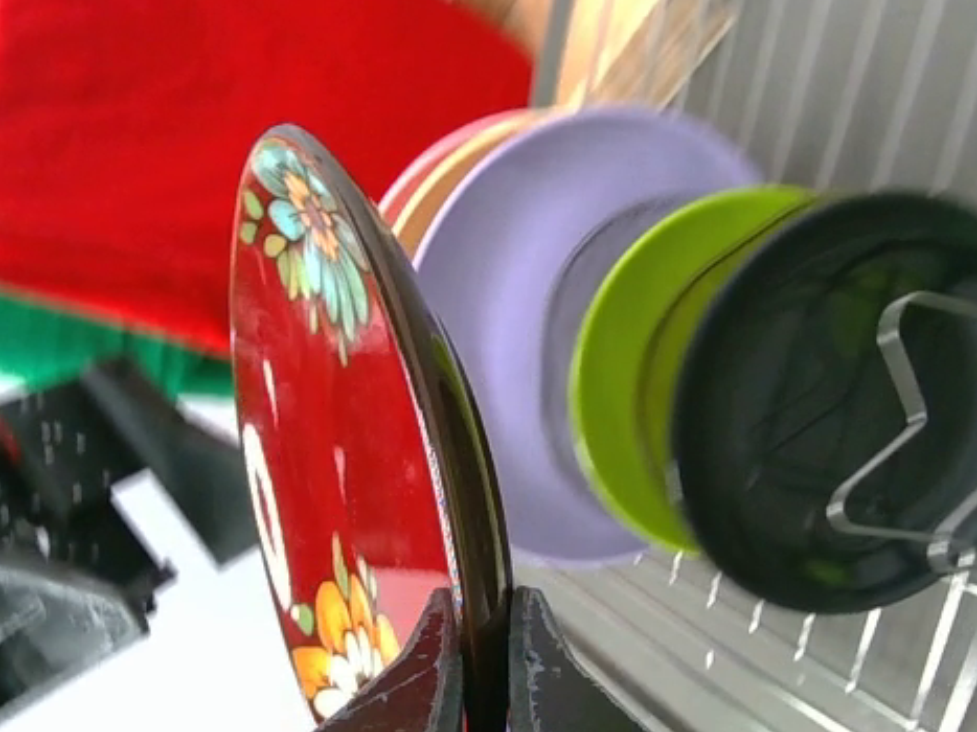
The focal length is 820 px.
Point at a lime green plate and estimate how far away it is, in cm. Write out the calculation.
Position in the image: (647, 308)
Opposite edges: (614, 511), (720, 194)
Size in the image = √((720 − 614)² + (511 − 194)²) = 334 px
Real size ≈ 12.8 cm
Distance = focal length × real size ÷ size in the image = 820 × 12.8 ÷ 334 = 31.4 cm
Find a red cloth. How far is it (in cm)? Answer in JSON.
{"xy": [122, 99], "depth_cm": 45.2}
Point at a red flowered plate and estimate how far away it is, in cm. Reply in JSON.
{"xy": [373, 479], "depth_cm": 17.1}
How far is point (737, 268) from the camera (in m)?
0.26
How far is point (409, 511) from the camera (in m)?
0.16
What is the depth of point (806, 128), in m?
0.41
